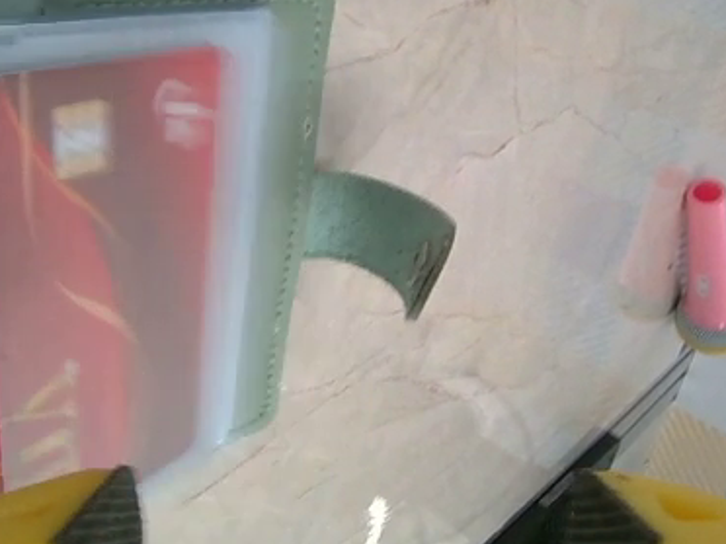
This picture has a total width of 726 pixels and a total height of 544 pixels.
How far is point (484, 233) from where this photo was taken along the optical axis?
0.833ft

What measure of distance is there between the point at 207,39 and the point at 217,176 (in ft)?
0.081

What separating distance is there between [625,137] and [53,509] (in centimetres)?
29.6

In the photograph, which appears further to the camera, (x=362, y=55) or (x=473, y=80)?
(x=473, y=80)

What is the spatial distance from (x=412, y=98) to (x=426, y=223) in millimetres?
40

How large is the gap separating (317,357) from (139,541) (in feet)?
0.364

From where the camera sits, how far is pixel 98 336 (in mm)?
126

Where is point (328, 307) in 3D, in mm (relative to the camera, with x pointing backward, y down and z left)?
(-198, 9, 9)

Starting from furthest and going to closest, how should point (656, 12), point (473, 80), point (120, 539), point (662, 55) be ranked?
point (662, 55) > point (656, 12) > point (473, 80) > point (120, 539)

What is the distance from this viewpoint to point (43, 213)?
0.352 ft

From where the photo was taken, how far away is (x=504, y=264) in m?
0.279

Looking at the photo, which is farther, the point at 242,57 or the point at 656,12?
the point at 656,12

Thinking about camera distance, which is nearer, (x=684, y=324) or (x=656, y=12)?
(x=656, y=12)

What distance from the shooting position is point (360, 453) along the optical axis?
0.252 m

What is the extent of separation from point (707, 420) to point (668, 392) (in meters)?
0.071

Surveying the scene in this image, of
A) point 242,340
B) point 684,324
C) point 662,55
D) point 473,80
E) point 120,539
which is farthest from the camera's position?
point 684,324

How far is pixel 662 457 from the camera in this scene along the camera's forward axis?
2.579 feet

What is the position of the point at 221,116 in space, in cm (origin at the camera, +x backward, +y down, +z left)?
(-12.9, -2.7, 2.4)

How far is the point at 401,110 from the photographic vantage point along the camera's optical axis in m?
0.185

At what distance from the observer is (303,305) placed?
0.189 m

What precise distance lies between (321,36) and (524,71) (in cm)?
10.1

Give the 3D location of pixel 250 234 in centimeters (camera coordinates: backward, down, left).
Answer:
(-15.0, -0.7, 2.2)

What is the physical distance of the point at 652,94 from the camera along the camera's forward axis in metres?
0.328
